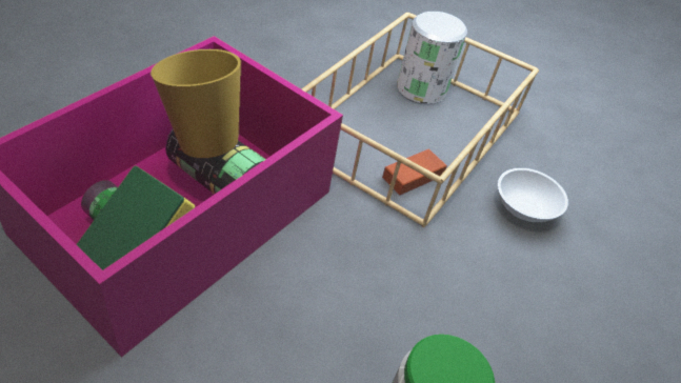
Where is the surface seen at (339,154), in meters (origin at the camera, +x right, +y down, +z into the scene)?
(-0.002, -0.048, 0.740)

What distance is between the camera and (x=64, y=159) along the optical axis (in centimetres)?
58.1

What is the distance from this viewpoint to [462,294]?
617mm

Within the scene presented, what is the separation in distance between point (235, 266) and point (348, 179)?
18.5 centimetres

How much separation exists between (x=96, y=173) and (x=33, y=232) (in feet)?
0.499

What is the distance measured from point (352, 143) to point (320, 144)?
6.37 inches

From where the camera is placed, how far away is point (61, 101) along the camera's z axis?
737 mm

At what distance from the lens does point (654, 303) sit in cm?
64.6

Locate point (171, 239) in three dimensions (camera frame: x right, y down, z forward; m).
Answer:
(-0.142, 0.040, 0.471)

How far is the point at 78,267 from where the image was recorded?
0.445 metres

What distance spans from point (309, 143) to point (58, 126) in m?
0.252

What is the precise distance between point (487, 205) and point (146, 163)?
1.369 ft

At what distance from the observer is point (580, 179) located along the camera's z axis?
77.0 cm

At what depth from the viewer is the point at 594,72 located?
955mm

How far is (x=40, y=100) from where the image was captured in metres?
0.733

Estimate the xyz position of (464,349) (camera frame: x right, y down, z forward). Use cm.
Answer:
(9.3, 11.9, 43.9)

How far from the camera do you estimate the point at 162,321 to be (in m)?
0.537
